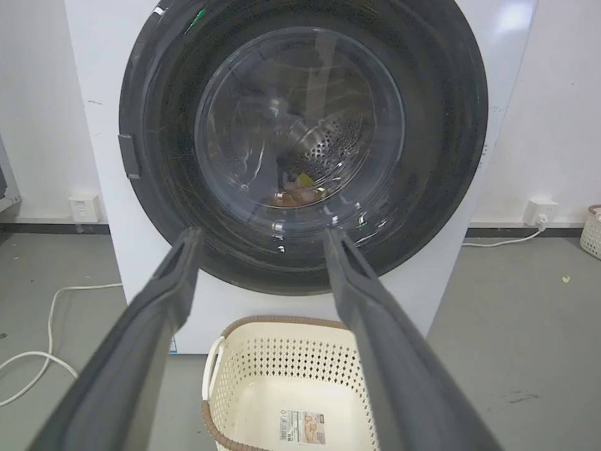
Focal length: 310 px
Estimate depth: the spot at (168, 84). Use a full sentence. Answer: Measured from the camera, the spot at (168, 84) is 37.8cm away.
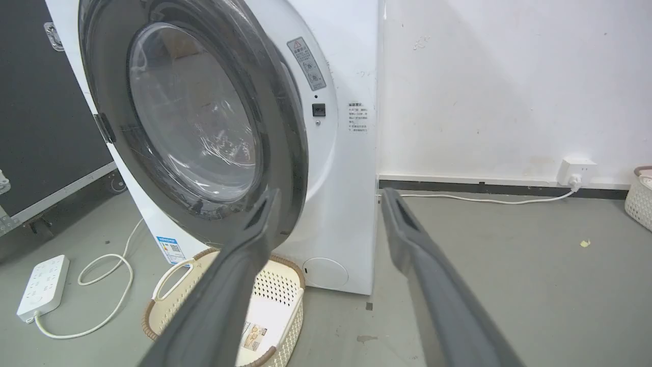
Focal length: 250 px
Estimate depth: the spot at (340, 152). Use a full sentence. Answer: Measured from the camera, the spot at (340, 152) is 43.6cm away.
